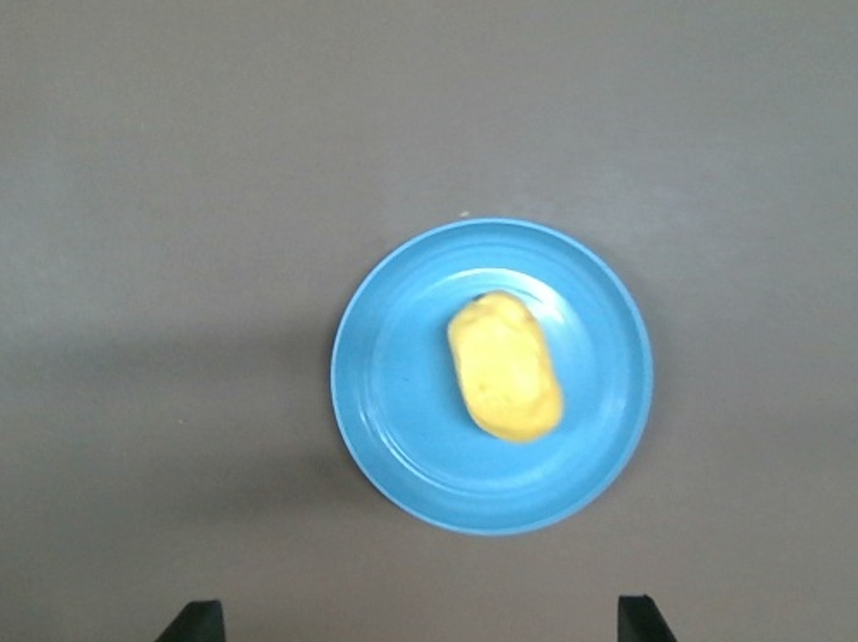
The three-part move needed to put the fingertips on the potato at 505,365 is 1.4 inches to the right, 1.4 inches up and 8.7 inches forward.
The plate at 402,443 sits 10.5 inches from the gripper's fingertips.
